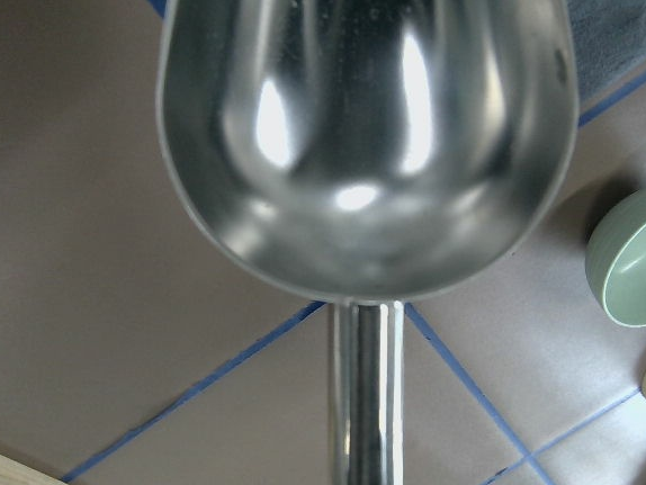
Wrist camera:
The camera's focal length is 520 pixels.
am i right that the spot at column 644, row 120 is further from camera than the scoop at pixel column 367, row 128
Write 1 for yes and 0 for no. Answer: 1
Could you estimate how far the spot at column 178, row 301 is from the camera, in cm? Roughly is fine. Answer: That's 39 centimetres.
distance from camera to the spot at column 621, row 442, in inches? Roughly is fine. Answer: The depth is 27 inches.
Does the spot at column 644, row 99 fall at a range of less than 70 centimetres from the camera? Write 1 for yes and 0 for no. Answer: 1
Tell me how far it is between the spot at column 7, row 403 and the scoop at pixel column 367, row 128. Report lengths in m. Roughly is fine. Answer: Approximately 0.40 metres.
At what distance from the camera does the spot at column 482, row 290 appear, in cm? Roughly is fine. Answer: About 47 centimetres.
